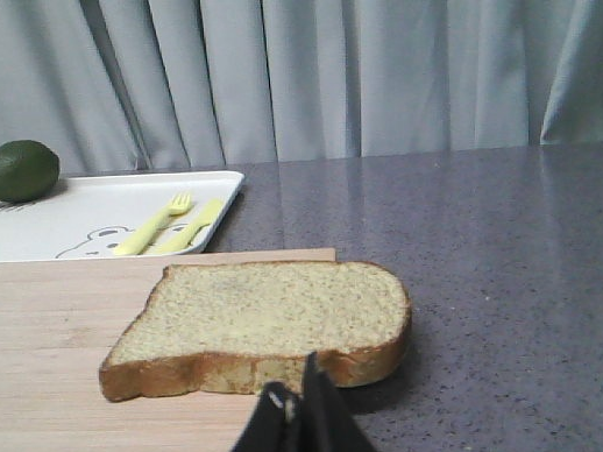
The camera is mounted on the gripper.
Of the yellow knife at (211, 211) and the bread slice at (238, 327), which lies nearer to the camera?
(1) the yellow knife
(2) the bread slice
2
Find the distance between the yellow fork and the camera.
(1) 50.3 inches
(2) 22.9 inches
2
